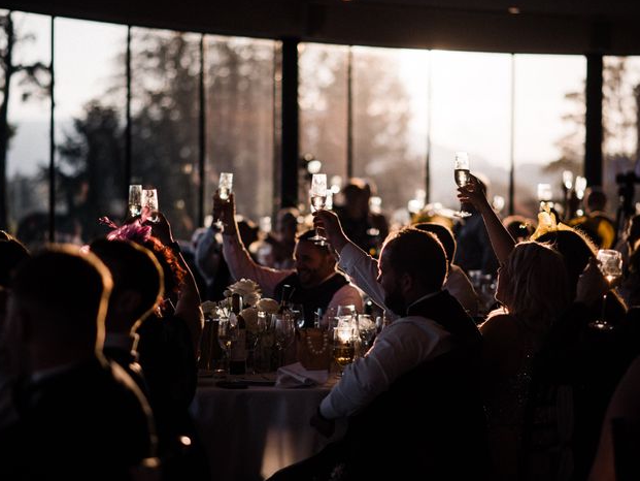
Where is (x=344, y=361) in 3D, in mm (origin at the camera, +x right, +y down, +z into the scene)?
(115, 564, 4772)

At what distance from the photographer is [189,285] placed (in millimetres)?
4210

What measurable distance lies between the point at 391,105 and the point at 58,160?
4683mm

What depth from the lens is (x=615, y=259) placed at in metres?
4.86

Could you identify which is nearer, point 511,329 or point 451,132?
point 511,329

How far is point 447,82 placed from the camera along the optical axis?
14351 mm

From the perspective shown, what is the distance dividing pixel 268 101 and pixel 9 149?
3.73m

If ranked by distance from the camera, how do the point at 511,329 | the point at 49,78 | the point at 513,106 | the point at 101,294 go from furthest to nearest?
the point at 513,106, the point at 49,78, the point at 511,329, the point at 101,294

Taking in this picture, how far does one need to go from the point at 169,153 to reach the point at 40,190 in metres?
1.89

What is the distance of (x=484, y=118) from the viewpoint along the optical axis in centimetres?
1446

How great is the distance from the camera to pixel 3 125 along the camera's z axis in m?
12.2

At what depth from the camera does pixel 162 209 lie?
13.8m

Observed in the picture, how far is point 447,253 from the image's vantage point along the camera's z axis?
5.30 metres

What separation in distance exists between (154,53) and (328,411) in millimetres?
10273

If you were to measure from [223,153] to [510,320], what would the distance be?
1059 centimetres

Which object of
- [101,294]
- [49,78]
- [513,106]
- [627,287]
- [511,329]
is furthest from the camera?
[513,106]

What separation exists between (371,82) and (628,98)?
3784 millimetres

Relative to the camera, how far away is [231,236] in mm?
6234

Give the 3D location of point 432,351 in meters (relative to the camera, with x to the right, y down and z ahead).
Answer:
(0.39, 0.39, 3.59)

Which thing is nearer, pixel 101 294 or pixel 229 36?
pixel 101 294

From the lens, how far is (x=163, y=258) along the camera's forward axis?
13.4 feet

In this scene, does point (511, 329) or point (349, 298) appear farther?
point (349, 298)

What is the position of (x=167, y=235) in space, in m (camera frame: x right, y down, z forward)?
(-0.67, -0.02, 4.52)
